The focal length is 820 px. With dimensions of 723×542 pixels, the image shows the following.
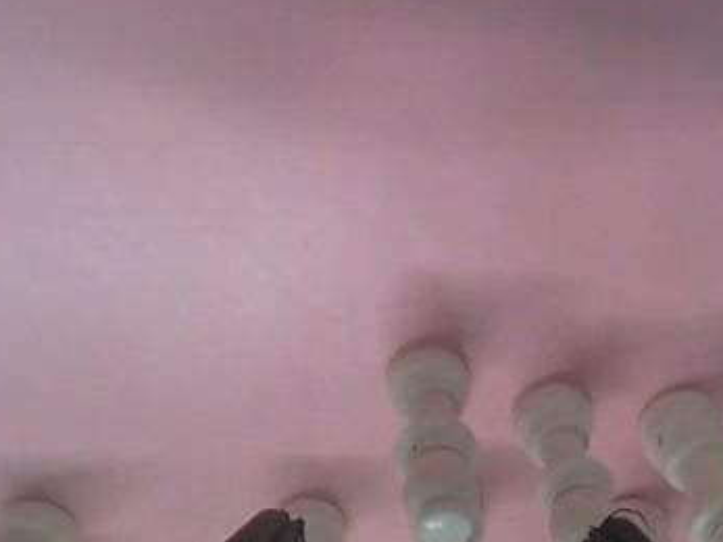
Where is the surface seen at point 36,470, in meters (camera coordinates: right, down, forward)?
(-0.066, 0.041, 0.174)

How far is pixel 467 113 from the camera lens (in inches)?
5.46

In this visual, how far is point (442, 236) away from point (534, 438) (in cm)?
4.6

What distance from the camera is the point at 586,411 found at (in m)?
0.163

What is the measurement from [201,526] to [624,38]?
133 mm

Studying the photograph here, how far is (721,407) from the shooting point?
6.68 inches

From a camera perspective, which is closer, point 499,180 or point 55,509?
point 499,180

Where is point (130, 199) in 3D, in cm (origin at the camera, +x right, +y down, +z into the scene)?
(-3.9, -1.2, 14.5)

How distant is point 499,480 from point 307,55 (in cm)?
10.0

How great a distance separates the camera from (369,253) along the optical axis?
0.151m

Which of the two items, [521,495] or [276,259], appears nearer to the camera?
[276,259]

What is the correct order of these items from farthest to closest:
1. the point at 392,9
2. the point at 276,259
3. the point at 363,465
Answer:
the point at 363,465, the point at 276,259, the point at 392,9

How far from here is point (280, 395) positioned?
0.166m

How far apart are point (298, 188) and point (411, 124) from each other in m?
0.023

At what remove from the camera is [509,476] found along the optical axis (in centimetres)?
17.7

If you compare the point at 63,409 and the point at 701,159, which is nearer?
the point at 701,159

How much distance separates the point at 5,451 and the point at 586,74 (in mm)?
135

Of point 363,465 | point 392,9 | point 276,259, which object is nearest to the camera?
point 392,9

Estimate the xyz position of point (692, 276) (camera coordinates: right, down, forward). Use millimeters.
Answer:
(65, 1, 154)

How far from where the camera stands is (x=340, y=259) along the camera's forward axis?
0.152 meters

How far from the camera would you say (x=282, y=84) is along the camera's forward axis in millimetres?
136

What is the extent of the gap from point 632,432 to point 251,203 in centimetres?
9.5

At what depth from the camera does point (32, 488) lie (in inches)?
6.93
